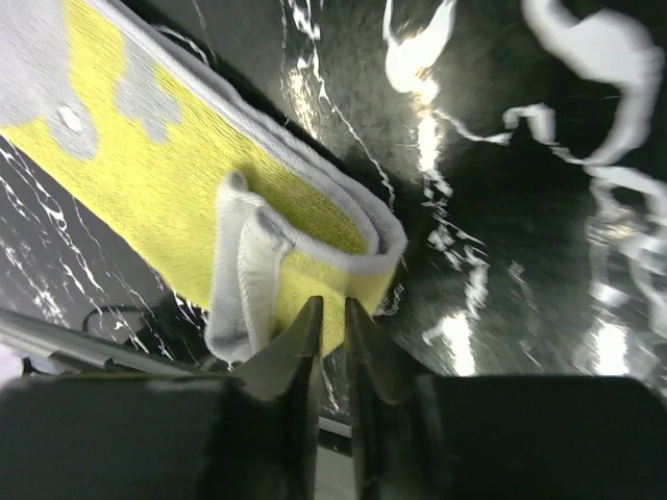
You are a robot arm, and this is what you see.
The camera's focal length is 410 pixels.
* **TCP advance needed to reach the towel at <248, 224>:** 35 mm
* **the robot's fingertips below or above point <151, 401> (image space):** above
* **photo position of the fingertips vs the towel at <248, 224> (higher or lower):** lower
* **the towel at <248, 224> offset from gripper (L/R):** 34 mm left
